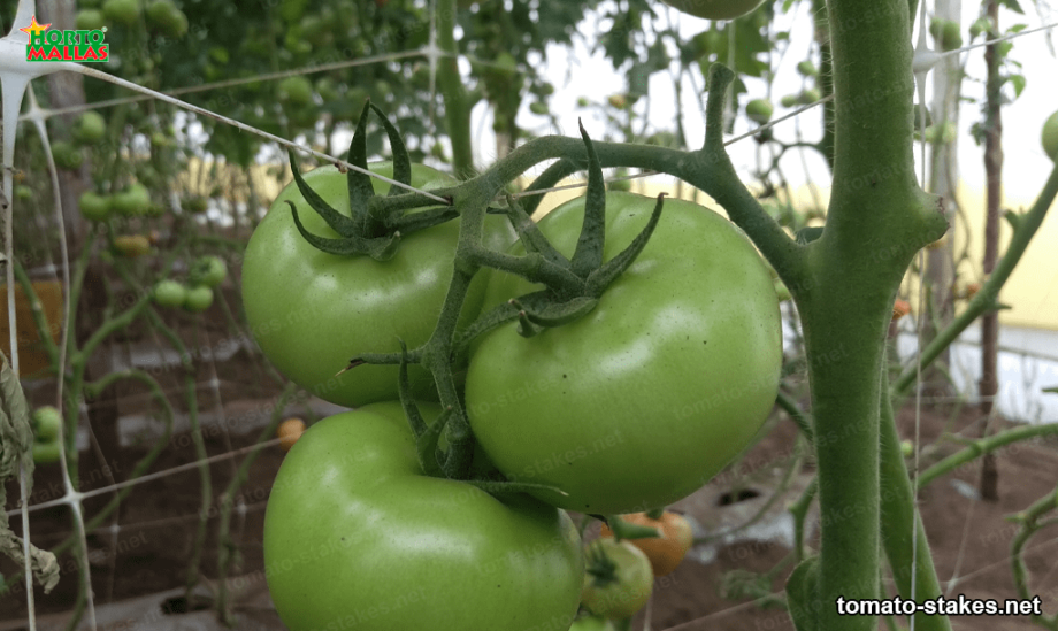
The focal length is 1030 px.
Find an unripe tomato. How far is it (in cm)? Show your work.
Location: (629, 374)
Edge pixels: (514, 479), (753, 249)
Apparent size = sqrt((753 - 514)**2 + (479 - 249)**2) = 332 px
True size ~ 7.7 cm
Distance = focal length * true size / apparent size = 1030 * 7.7 / 332 = 23.9 cm
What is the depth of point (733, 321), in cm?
23.8
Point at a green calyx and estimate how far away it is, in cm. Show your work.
Location: (558, 269)
Edge pixels: (468, 340), (659, 195)
Apparent size = sqrt((659 - 468)**2 + (340 - 195)**2) = 240 px
True size ~ 5.6 cm
Distance = focal length * true size / apparent size = 1030 * 5.6 / 240 = 24.0 cm
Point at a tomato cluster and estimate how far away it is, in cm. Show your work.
Location: (519, 407)
Edge pixels: (280, 476), (776, 338)
Apparent size = sqrt((776 - 280)**2 + (476 - 338)**2) = 515 px
True size ~ 12.7 cm
Distance = focal length * true size / apparent size = 1030 * 12.7 / 515 = 25.4 cm
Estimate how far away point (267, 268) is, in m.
0.294
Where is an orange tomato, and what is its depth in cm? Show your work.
Location: (664, 544)
Edge pixels: (604, 523), (688, 549)
Apparent size = sqrt((688 - 604)**2 + (549 - 523)**2) = 88 px
True size ~ 6.5 cm
Distance = focal length * true size / apparent size = 1030 * 6.5 / 88 = 76.1 cm
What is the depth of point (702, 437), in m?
0.238
